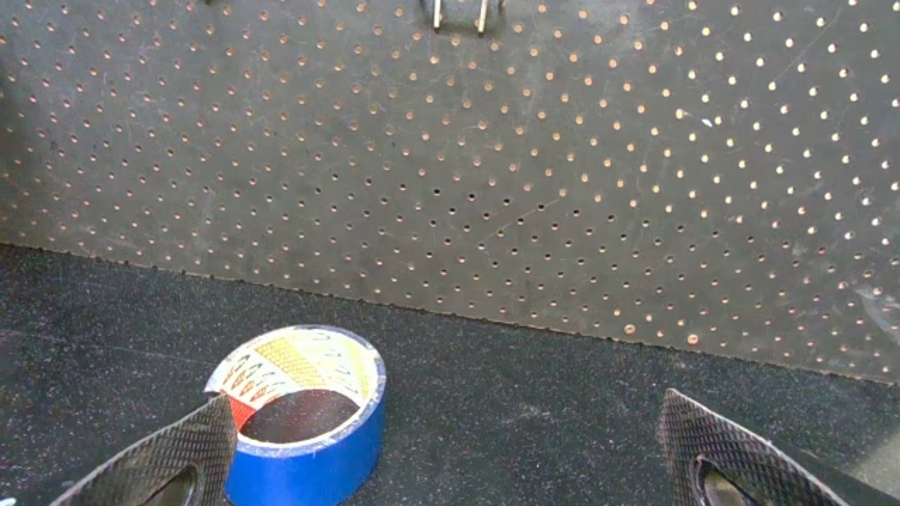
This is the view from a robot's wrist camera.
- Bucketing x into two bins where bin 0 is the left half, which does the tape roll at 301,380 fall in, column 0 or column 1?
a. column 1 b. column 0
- b.
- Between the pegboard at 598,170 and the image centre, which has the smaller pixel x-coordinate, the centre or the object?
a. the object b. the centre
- b.
